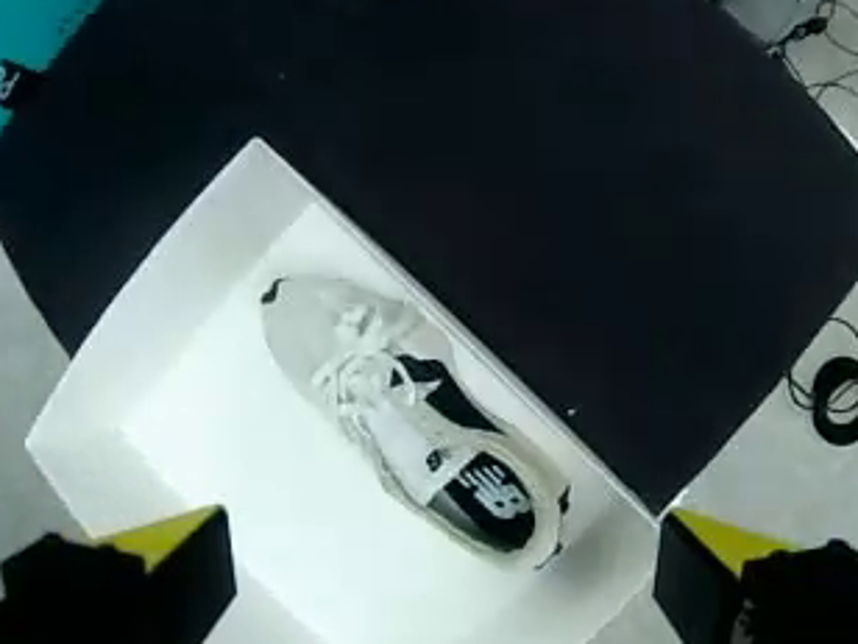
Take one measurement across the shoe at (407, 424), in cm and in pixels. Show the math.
True size ≈ 8.3 cm
Endpoints: (369, 458), (455, 382)
Size in the image = √((455 - 369)² + (458 - 382)²) = 115 px
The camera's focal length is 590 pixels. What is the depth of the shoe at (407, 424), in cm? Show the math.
Distance from the camera = focal length × true size / size in the image = 590 × 8.3 / 115 = 42.6 cm
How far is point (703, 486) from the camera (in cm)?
116.8
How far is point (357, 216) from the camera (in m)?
0.497
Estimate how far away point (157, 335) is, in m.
0.443
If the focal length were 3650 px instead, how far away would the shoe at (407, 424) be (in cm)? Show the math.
Distance from the camera = focal length × true size / size in the image = 3650 × 8.3 / 115 = 263.4 cm
